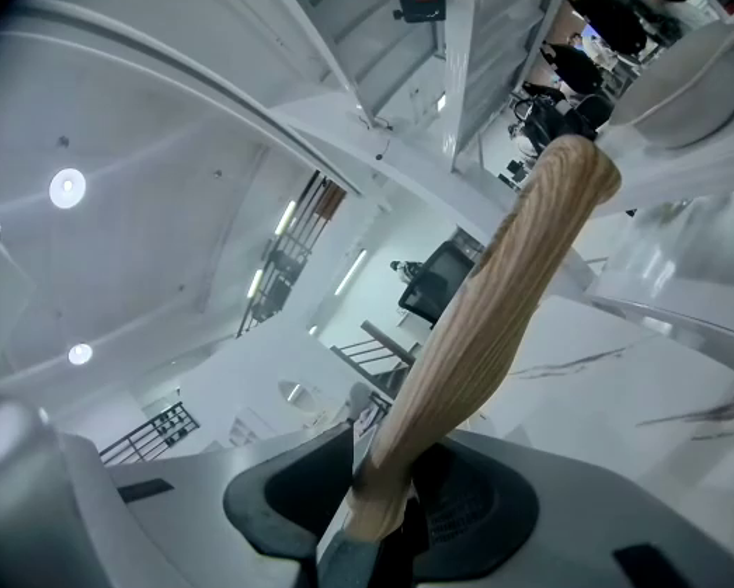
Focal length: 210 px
Give me the depth of the wooden handle @ (490, 308). Measure in centimetres. Use a full sentence.
=> The wooden handle @ (490, 308) has a depth from the camera of 5 cm.
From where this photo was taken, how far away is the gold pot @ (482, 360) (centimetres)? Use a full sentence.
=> There isn't a gold pot in this view.
